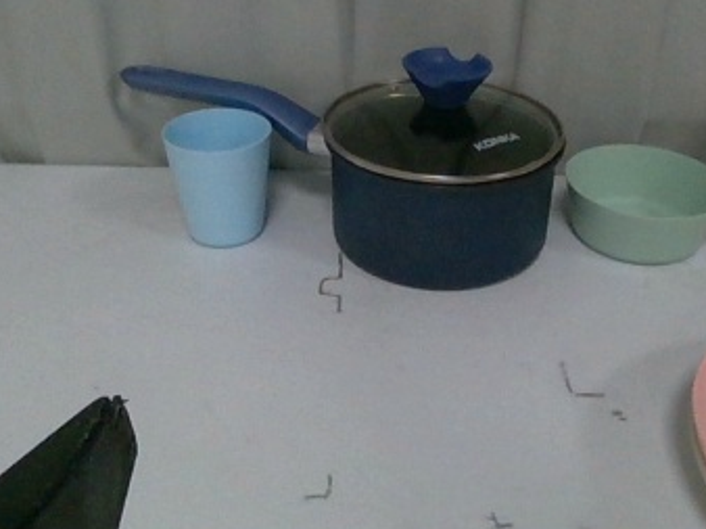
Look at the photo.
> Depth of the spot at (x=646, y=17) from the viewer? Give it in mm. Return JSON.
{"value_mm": 605}
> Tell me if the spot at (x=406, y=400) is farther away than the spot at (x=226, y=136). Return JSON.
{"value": false}
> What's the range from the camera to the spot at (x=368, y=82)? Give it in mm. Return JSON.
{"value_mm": 650}
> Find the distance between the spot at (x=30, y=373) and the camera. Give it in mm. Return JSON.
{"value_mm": 511}
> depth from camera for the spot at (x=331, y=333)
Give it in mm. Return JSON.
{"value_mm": 540}
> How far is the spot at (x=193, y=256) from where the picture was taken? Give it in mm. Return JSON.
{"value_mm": 615}
